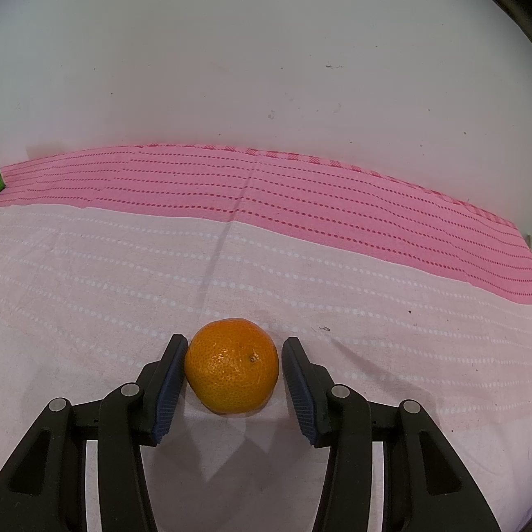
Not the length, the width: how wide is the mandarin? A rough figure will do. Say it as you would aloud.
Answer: four centimetres
